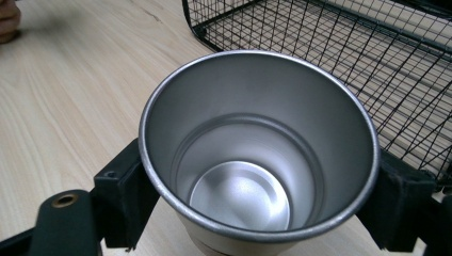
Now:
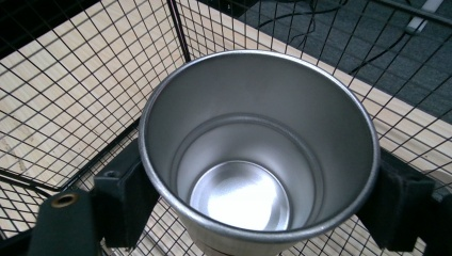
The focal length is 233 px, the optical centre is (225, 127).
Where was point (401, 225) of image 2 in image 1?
on the gripper
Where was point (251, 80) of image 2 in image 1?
moved
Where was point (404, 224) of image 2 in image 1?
on the gripper
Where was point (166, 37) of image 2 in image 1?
out of view
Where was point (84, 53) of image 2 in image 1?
out of view
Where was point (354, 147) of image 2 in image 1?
on the gripper
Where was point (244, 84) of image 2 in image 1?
moved
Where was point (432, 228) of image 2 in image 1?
on the gripper
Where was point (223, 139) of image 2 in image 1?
moved
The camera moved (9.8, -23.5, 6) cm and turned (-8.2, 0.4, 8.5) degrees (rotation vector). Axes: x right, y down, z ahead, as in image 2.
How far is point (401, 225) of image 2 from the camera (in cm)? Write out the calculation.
In image 1: it moves with the camera, so can't triangulate
Estimated depth ≈ 6.2 cm
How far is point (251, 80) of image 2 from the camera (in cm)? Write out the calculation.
In image 1: it moved, so can't triangulate
Estimated depth ≈ 9.8 cm
